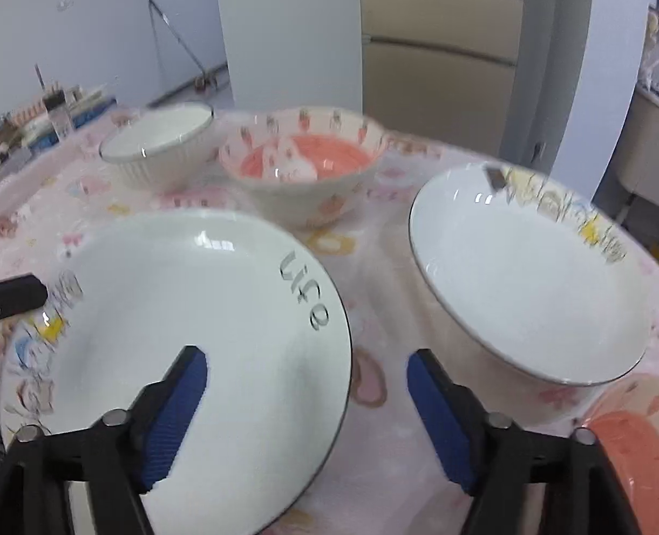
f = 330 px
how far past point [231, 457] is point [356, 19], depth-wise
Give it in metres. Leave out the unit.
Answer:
1.12
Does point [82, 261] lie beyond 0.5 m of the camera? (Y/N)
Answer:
N.
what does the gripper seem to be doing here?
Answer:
handling dishes on a table, maybe picking one up
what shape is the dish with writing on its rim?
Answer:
round
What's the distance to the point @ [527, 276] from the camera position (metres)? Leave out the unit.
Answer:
0.21
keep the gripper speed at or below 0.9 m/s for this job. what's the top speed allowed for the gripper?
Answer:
0.9 m/s
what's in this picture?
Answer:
a robot gripper is held open over a table with a pink patterned cloth, with white cartoon-decorated dishes and some bowls on it.
